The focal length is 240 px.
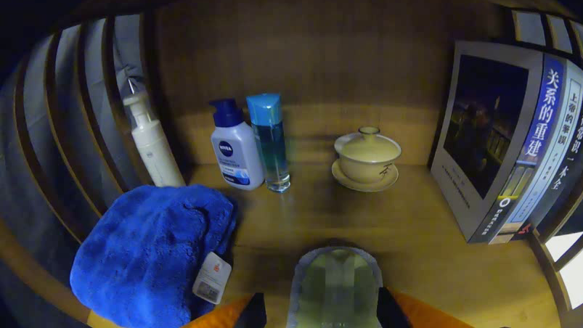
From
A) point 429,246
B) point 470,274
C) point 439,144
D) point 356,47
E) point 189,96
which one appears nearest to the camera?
point 470,274

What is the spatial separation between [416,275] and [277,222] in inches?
6.41

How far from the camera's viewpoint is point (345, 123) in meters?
0.329

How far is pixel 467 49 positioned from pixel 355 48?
5.50 inches

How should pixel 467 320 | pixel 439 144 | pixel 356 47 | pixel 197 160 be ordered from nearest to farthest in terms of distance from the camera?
1. pixel 467 320
2. pixel 356 47
3. pixel 439 144
4. pixel 197 160

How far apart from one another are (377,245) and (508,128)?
18.6 centimetres

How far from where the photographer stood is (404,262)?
190 millimetres

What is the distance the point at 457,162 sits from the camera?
23.9 centimetres

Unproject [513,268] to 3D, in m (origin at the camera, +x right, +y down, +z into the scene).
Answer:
(0.238, 0.115, 0.144)

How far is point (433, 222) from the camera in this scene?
23.1 cm

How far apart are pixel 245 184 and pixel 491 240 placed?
319 mm

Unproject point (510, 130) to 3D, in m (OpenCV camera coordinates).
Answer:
(0.182, -0.045, 0.138)

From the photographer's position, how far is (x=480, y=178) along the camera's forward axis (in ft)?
0.616

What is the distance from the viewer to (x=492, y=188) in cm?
16.4

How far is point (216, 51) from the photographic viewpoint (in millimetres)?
289

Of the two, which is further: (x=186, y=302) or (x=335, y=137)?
(x=335, y=137)

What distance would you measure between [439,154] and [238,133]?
0.896 ft

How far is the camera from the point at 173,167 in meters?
0.317

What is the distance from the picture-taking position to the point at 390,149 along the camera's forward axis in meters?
0.264

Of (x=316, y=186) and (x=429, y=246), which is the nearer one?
(x=429, y=246)

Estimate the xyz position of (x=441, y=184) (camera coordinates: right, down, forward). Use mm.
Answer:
(206, 25, 280)

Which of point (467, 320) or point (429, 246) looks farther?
point (429, 246)

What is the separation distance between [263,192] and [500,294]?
31.9cm
